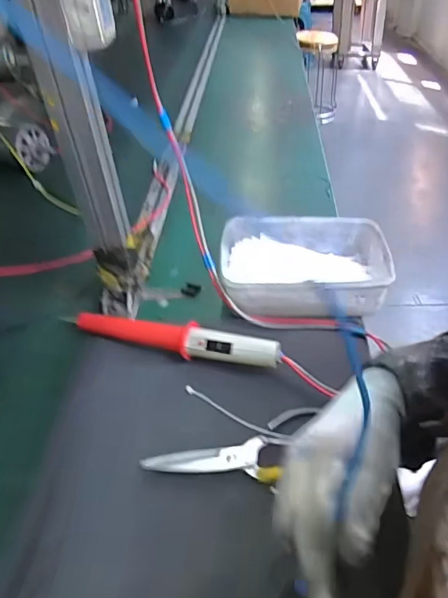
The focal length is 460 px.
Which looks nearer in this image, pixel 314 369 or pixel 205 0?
pixel 314 369

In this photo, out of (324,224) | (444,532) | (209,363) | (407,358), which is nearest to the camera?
(444,532)

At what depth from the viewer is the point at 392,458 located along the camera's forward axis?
0.289 meters

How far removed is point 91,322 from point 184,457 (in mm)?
226

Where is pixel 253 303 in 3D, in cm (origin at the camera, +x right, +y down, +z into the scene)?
(4.7, 0.7, 57.8)

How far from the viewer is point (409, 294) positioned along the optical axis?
1.640 meters

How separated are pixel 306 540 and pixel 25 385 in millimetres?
386

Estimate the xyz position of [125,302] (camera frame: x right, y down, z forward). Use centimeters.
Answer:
(-11.6, 0.6, 63.5)

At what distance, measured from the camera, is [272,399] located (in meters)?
0.499

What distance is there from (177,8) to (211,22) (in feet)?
0.472

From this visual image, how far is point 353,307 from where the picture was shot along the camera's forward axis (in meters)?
0.578

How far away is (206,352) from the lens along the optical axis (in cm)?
53.4

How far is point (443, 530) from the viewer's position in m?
0.234

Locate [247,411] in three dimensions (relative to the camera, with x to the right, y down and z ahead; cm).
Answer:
(3.3, 12.2, 49.4)

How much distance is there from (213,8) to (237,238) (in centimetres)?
178.8

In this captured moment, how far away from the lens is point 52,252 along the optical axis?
1096 millimetres

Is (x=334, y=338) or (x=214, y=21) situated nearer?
(x=334, y=338)

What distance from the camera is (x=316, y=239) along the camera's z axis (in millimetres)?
675

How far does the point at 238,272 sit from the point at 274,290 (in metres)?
0.109

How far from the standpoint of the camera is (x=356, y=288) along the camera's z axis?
54.9cm

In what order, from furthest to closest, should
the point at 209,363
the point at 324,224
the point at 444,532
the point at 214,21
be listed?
the point at 214,21 > the point at 324,224 > the point at 209,363 > the point at 444,532

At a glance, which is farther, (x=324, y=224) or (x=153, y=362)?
(x=324, y=224)

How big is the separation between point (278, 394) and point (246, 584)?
188mm
